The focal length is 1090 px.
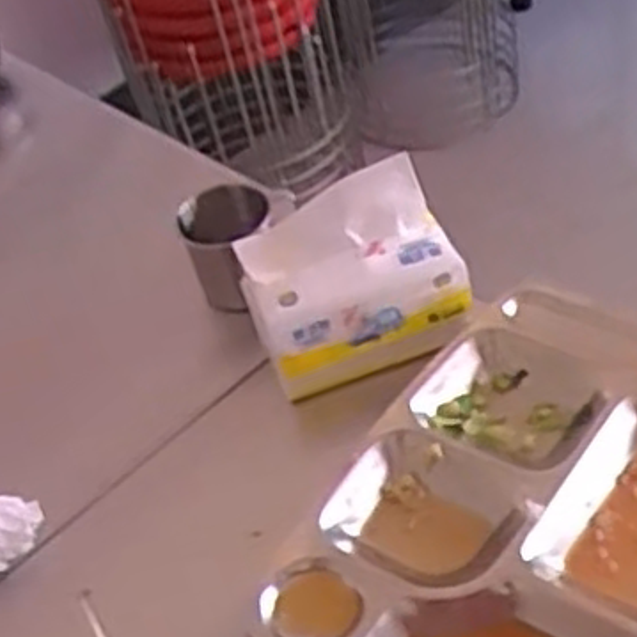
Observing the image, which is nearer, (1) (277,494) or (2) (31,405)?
(1) (277,494)

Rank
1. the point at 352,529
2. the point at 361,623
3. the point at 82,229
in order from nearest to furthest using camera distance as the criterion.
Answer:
the point at 361,623 → the point at 352,529 → the point at 82,229

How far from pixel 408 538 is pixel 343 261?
208 mm

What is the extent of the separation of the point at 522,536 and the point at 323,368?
212mm

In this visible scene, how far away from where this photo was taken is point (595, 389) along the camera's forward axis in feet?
2.40

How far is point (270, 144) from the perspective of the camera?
2361mm

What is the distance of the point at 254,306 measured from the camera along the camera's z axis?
0.80m

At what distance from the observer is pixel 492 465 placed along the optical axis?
70.3 cm

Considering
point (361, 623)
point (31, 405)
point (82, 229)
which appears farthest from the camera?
point (31, 405)

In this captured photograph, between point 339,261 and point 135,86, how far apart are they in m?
1.41

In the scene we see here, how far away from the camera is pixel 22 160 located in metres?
1.27

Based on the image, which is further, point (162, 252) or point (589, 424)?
point (162, 252)

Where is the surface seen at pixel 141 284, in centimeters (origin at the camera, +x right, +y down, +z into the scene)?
(-22.4, -3.8, 144.3)

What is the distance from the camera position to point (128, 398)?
158.4 centimetres

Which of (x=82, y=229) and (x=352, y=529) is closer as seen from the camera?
(x=352, y=529)

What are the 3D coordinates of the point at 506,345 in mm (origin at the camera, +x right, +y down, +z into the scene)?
(134, 19, 771)

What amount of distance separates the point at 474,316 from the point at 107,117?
0.60 metres

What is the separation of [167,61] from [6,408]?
0.65 metres

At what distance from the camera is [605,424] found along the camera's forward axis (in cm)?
70.5

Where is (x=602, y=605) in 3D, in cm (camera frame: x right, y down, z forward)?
(16.2, 16.4, 60.0)

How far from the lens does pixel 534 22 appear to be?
2663mm

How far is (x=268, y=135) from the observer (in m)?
2.34
